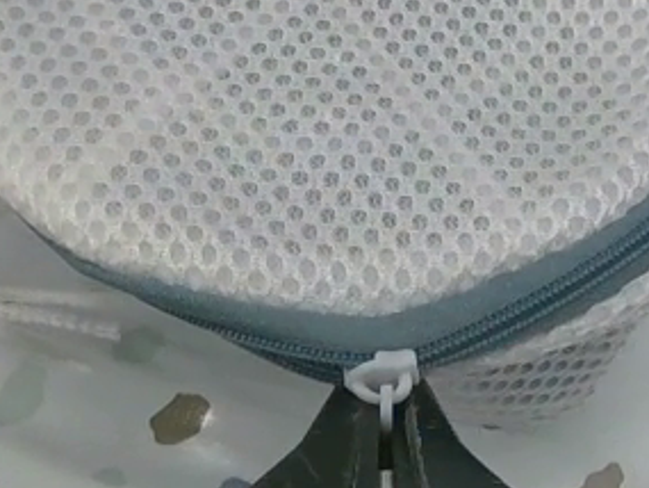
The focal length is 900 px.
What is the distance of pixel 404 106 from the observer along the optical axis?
0.15m

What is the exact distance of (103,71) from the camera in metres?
0.15

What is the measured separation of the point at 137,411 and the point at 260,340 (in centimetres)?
10.1

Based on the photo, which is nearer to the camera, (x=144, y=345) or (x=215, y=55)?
(x=215, y=55)

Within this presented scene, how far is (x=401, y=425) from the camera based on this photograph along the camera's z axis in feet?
0.40

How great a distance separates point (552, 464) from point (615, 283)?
0.09 metres

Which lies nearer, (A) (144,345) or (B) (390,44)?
(B) (390,44)

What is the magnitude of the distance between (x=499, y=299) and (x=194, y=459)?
0.384ft

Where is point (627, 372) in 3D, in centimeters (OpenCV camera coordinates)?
(7.8, 3.3, 22.5)

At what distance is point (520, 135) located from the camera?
0.493ft

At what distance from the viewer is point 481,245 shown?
140 mm

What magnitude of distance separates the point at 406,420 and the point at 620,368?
0.12 meters

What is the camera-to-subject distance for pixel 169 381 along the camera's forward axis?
9.39 inches

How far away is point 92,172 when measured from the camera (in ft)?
0.48

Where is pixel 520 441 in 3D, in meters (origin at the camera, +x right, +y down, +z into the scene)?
(0.049, 0.050, 0.220)

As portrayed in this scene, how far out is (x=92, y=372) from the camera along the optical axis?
24.3cm

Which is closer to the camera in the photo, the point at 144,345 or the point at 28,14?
the point at 28,14

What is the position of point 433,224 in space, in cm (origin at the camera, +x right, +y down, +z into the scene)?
(1.7, -0.3, 14.2)

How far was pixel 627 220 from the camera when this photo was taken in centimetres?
14.0

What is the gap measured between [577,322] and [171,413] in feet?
0.41
